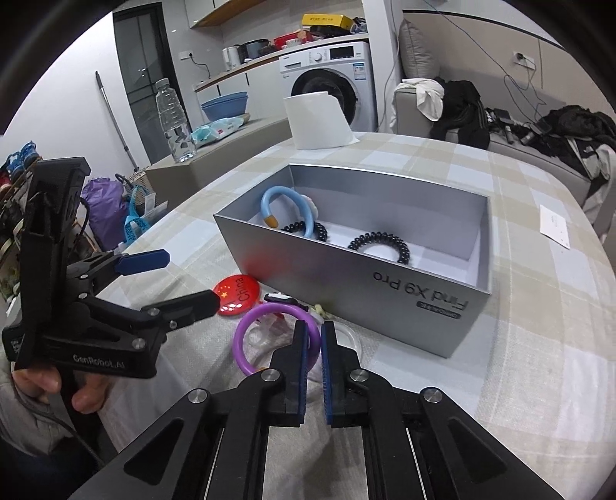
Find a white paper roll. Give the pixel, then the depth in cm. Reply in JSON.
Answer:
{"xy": [318, 123], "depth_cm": 40.8}

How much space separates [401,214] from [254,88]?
1856 millimetres

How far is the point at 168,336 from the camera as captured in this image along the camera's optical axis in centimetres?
16.6

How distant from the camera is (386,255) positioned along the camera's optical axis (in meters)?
0.19

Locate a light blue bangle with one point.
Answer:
(297, 206)

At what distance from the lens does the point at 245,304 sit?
0.17 meters

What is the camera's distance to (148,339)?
0.300ft

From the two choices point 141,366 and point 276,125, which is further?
point 276,125

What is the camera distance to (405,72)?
96.7cm

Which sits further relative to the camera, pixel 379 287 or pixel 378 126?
pixel 378 126

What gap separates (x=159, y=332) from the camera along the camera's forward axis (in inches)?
4.02

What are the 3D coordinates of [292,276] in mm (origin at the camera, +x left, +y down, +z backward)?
(15, 7, -157)

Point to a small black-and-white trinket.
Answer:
(283, 298)

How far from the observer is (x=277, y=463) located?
9.5 centimetres

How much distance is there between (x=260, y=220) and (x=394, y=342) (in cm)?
14.9

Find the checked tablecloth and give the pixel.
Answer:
(539, 347)

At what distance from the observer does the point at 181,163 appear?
0.44 metres

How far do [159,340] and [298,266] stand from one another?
0.300 feet

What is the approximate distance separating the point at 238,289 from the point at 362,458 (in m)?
0.15

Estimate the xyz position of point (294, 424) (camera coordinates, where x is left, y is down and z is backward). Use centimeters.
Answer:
(0.7, 5.3, -6.7)

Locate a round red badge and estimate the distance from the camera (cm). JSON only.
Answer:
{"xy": [236, 290], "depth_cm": 18.5}

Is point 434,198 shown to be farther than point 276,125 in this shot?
No

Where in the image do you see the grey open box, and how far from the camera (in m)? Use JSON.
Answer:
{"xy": [345, 284], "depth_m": 0.129}
